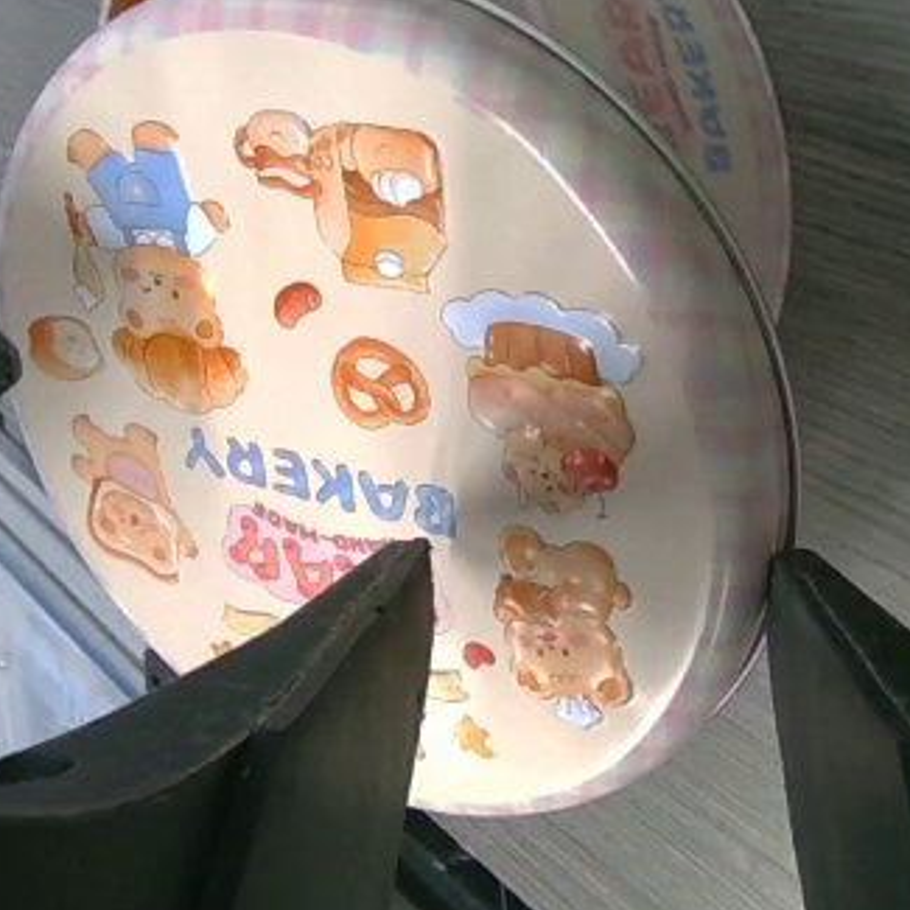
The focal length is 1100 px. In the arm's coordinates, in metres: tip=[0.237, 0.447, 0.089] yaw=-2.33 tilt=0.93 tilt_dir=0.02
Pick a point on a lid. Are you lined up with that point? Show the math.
Lid: at (376, 315)
Where the gripper would land, going straight down: (596, 570)
Gap right in the image ≈ -0.023 m
Gap up in the image ≈ 0.035 m
Image right, in the arm's axes = (cos(yaw), sin(yaw)) = (cos(-2.33), sin(-2.33)) = (-0.688, -0.725)
Image up, in the arm's axes = (-sin(yaw), cos(yaw)) = (0.725, -0.688)
Move = gap right × image right + gap up × image up = -0.023 × (-0.688, -0.725) + 0.035 × (0.725, -0.688) = (0.041, -0.007) m
New position = tip + move = (0.237, 0.447) + (0.041, -0.007) = (0.278, 0.440) m
Length of the move = √(0.041² + (-0.007)²) = 0.042 m
Lined up (within 0.02 m)? 0.042 ≥ 0.02, so no
